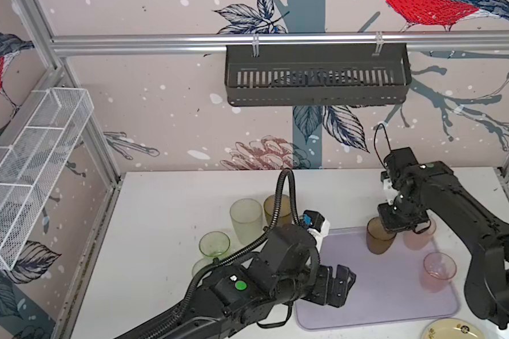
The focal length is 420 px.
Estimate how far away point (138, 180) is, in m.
1.23
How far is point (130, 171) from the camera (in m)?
1.24
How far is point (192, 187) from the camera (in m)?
1.21
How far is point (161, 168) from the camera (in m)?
1.25
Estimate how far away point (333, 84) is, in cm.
106.0
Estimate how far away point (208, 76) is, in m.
1.01
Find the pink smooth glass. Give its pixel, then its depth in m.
(433, 278), 0.922 m
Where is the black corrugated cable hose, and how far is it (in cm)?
(265, 234), 58.6 cm
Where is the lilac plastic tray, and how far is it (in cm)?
(388, 286), 98.5 cm
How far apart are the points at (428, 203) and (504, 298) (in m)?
0.20
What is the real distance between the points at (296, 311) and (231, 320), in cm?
43.7
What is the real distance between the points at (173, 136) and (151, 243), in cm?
30.9
